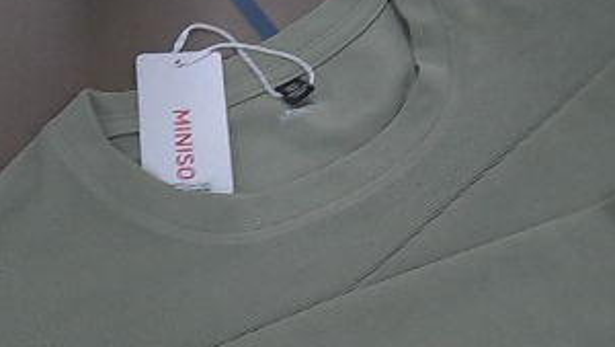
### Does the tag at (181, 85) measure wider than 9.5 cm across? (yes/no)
no

